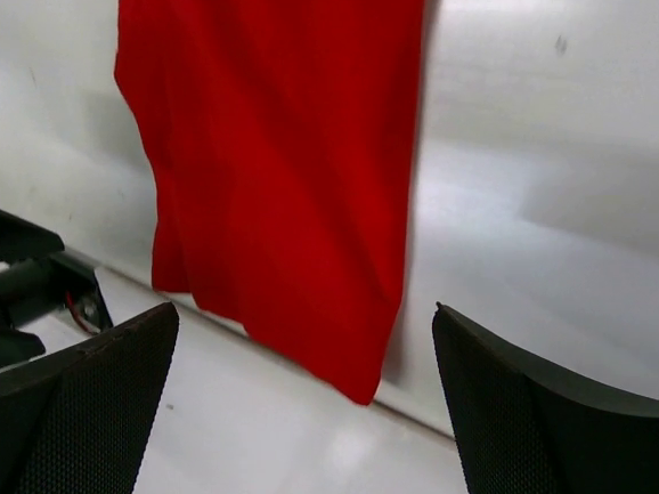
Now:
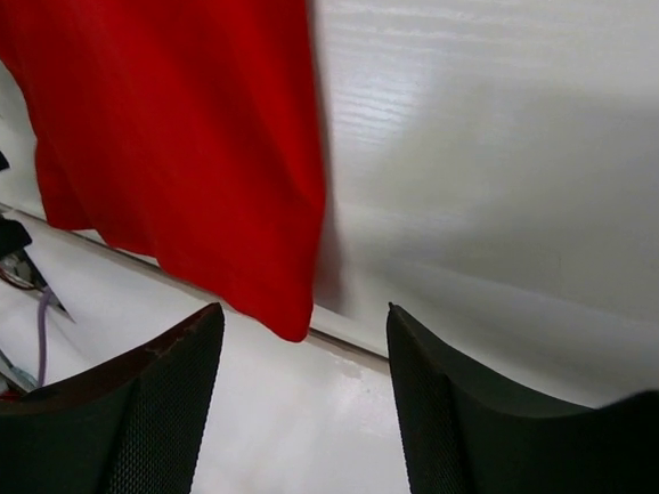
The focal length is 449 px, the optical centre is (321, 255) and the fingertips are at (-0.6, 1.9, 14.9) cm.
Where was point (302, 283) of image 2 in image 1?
[374, 355]
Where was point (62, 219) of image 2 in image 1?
[163, 283]
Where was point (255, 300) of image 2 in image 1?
[330, 366]
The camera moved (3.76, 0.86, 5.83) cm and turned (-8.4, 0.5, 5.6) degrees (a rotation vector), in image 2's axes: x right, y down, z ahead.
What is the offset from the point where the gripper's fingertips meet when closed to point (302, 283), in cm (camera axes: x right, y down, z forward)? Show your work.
Same point in image 1: (374, 355)
Lens distortion: small
With the camera's turn undone = (374, 355) rotated by (8.4, -0.5, -5.6) degrees = (375, 282)
Shift in x = 375 − 302 = 73 px
Pixels from centre = 375 − 321 = 54 px
Depth = (focal length × move right − pixels from centre × move ahead) ÷ shift = (449 × 3.76 − 54 × 5.83) ÷ 73 = (1688.24 − 314.82) ÷ 73 = 1373.42 ÷ 73 = 18.8 cm
Right of the camera = (x − centre x) × depth ÷ focal length = (302 − 321) × 18.8 ÷ 449 = -0.8 cm
Down from the camera = (y − centre y) × depth ÷ focal length = (283 − 255) × 18.8 ÷ 449 = 1.2 cm
Offset = (right, down, depth) − fingertips = (-0.8, 1.2, 18.8) − (-0.6, 1.9, 14.9) = (-0.2, -0.7, 3.9) cm
Would the fingertips close on that exact spot? no
